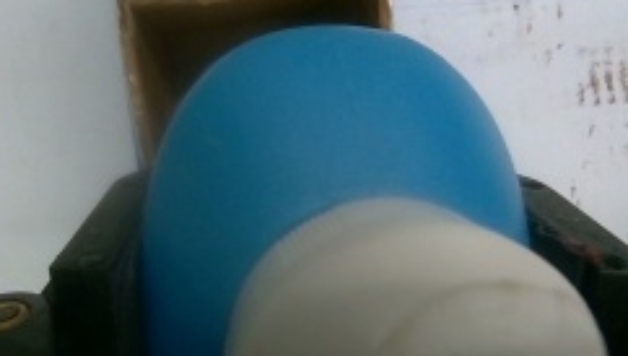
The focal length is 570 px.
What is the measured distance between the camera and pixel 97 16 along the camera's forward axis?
351 mm

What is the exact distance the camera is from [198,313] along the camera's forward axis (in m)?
0.074

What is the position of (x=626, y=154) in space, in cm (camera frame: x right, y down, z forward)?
(22.4, -1.7, 42.2)

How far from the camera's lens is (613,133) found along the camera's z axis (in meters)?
0.417

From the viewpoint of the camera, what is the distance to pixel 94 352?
0.242 feet

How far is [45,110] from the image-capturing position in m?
0.354

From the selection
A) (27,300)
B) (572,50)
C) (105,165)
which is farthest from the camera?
(572,50)

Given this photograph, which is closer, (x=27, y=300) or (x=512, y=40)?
(x=27, y=300)

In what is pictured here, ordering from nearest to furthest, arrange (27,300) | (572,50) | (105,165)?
(27,300) → (105,165) → (572,50)

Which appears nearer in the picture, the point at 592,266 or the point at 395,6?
the point at 592,266

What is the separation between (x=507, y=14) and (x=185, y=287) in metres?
0.371

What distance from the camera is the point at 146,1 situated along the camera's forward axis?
0.187m

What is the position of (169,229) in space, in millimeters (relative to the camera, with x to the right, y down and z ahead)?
(-20, 7, 78)

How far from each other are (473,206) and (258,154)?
0.031 metres

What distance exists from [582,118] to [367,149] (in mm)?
383

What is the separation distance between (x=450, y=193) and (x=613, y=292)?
2.5 centimetres

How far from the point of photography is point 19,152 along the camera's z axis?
35.6 centimetres

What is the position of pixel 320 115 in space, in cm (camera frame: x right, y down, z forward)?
(0.1, -0.9, 7.7)

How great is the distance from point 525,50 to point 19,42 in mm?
337

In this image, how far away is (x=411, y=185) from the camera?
2.94 inches

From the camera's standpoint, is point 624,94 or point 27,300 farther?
point 624,94

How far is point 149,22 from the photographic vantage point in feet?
0.751

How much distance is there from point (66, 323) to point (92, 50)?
0.318 m
